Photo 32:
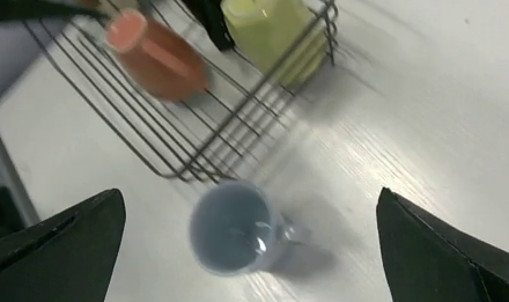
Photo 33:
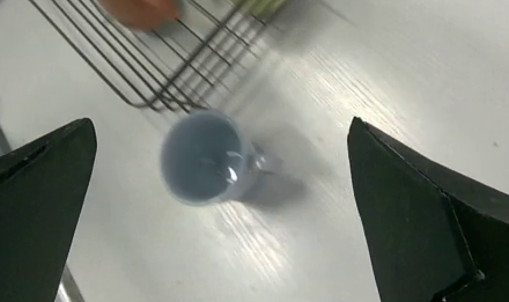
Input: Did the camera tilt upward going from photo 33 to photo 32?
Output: yes
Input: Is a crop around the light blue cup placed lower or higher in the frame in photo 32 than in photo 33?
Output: lower
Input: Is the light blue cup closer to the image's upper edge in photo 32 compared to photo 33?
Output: no
